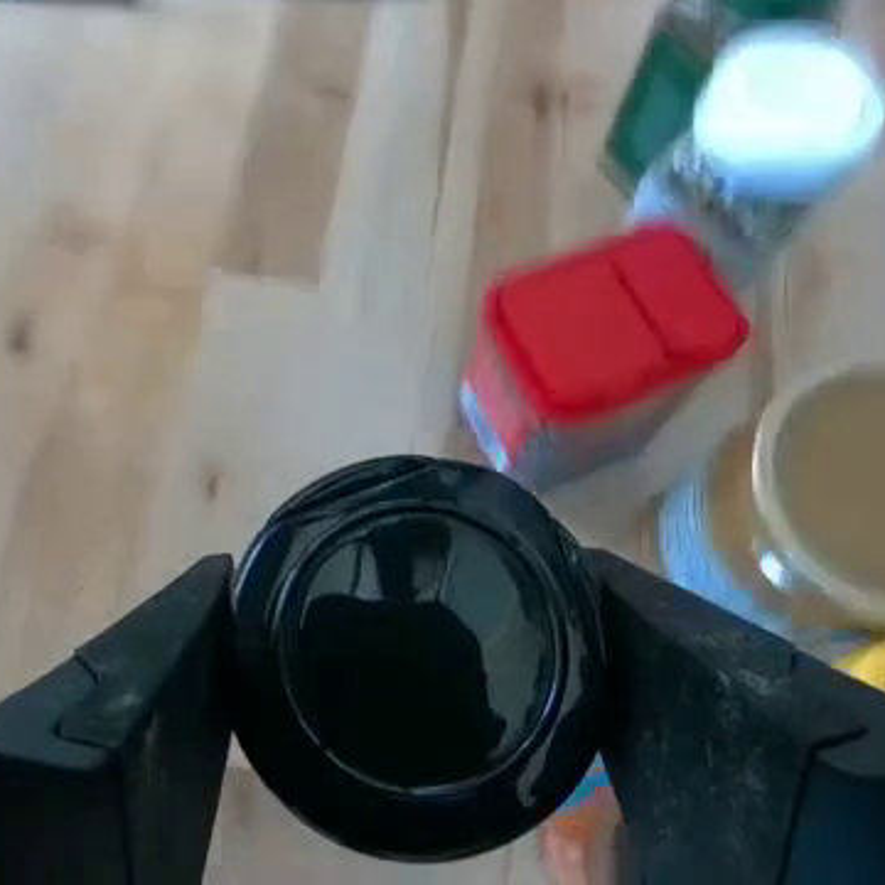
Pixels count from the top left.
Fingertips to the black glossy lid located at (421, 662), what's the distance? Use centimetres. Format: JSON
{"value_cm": 2.3}

